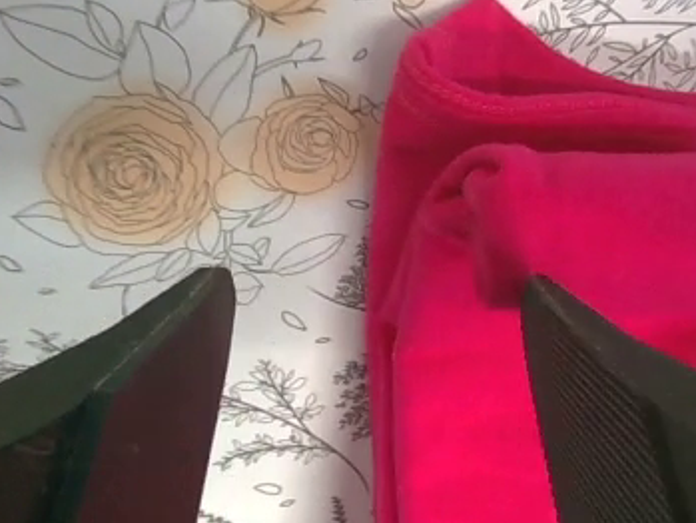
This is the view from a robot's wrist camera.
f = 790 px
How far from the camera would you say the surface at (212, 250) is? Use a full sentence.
Seen from the camera, the surface at (212, 250) lies at a depth of 0.198 meters.

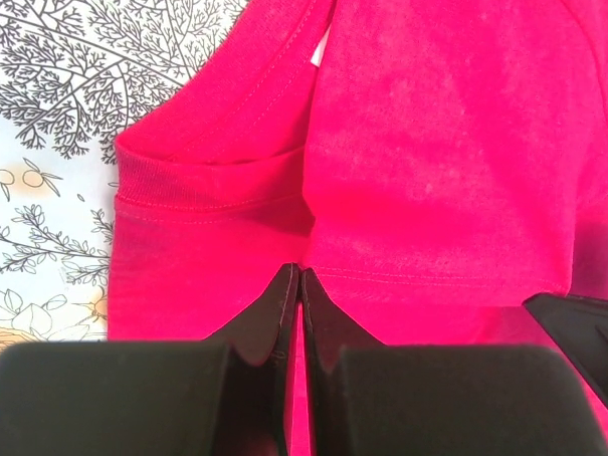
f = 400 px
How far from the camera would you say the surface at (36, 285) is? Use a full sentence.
Seen from the camera, the surface at (36, 285) lies at a depth of 0.165 meters.

